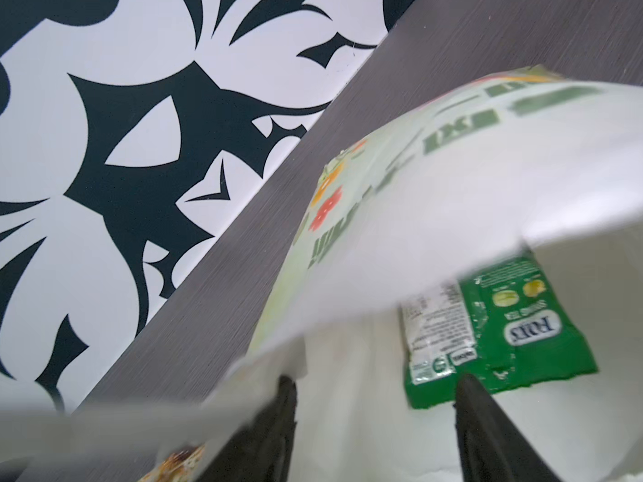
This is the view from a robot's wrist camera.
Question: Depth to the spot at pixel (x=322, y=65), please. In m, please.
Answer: The spot at pixel (x=322, y=65) is at a depth of 0.548m.

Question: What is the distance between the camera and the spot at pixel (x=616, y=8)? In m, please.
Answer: Judging by eye, the spot at pixel (x=616, y=8) is 0.308m from the camera.

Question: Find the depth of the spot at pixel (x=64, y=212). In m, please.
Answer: The spot at pixel (x=64, y=212) lies at roughly 0.447m from the camera.

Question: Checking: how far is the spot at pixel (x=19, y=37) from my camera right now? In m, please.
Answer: In camera coordinates, the spot at pixel (x=19, y=37) has a depth of 0.364m.

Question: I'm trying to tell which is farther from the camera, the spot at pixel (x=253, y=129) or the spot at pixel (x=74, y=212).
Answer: Measured from the camera, the farther of the spot at pixel (x=253, y=129) and the spot at pixel (x=74, y=212) is the spot at pixel (x=253, y=129).

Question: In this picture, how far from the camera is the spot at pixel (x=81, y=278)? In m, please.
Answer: The spot at pixel (x=81, y=278) sits 0.488m from the camera.

